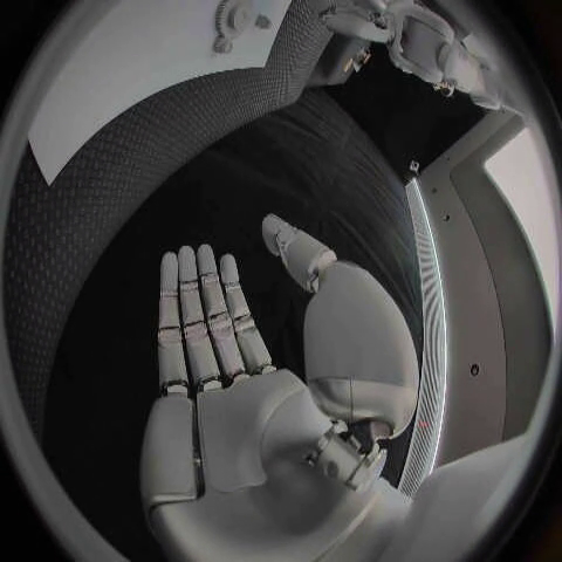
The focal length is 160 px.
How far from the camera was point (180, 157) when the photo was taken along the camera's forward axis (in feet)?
0.714

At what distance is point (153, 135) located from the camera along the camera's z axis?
136 millimetres

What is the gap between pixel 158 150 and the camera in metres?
0.161
